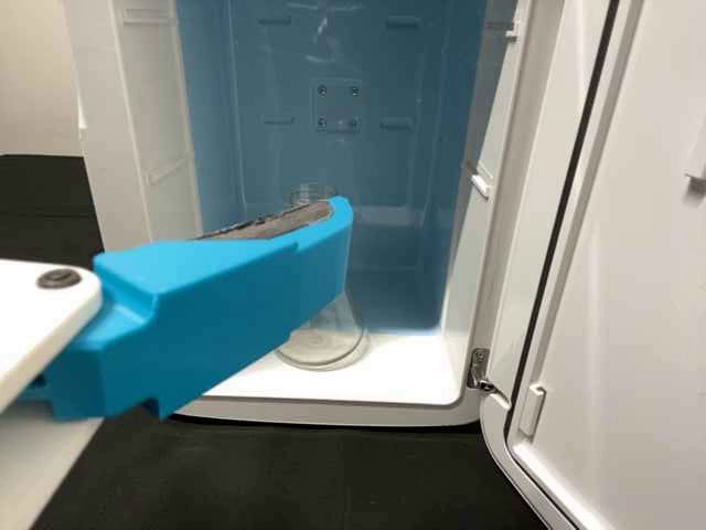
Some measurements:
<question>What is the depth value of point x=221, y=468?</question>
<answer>33.5 cm</answer>
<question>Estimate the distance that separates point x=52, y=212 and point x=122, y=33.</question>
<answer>60.2 cm</answer>
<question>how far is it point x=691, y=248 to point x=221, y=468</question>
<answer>30.3 cm</answer>
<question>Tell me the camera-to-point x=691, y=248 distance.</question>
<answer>19.2 cm</answer>
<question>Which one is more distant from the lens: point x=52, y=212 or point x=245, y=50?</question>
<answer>point x=52, y=212</answer>
